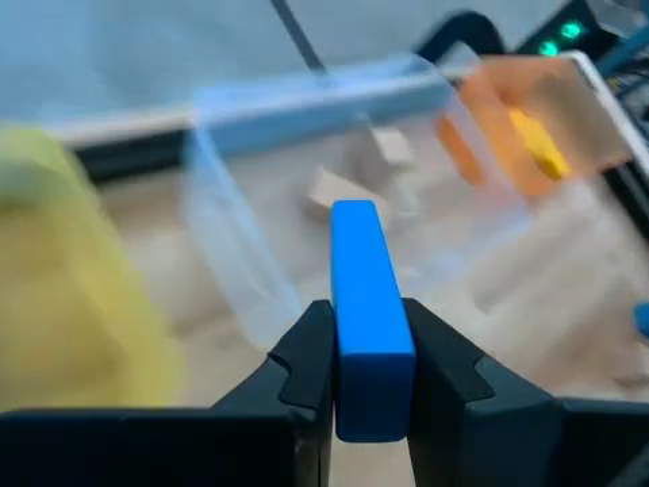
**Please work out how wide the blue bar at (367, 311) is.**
1.5 centimetres

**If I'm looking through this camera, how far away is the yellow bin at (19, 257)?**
21.0 centimetres

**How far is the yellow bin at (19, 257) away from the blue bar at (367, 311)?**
19.7 centimetres

